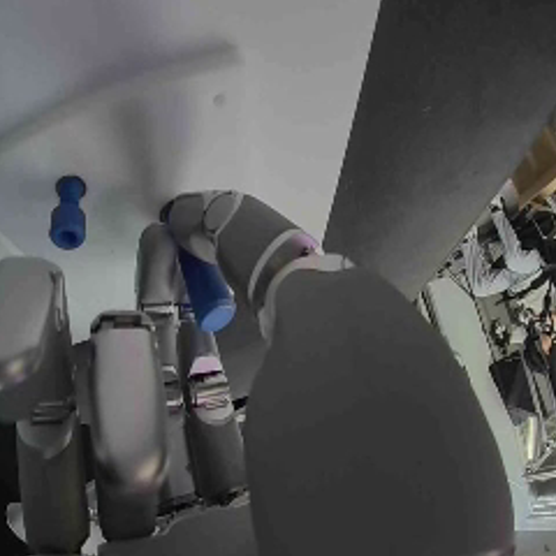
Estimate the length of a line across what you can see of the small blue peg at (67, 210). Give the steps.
Real span ~ 2.2 cm
Edge pixels: (67, 177), (67, 249)
Span in pixels = 249 - 177 = 72 px
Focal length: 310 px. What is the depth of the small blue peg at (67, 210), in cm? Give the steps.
Distance = focal length * real span / span in pixels = 310 * 2.2 / 72 = 9.5 cm
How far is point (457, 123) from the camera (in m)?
0.144
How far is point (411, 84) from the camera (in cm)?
11.9
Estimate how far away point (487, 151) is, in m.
0.170
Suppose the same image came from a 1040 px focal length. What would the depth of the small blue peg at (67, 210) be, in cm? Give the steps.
Distance = focal length * real span / span in pixels = 1040 * 2.2 / 72 = 31.8 cm
